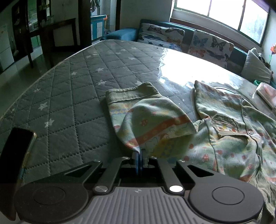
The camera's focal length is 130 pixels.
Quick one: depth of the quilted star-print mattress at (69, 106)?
~23.1 cm
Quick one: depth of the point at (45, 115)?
~21.0 cm
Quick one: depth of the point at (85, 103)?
~24.1 cm
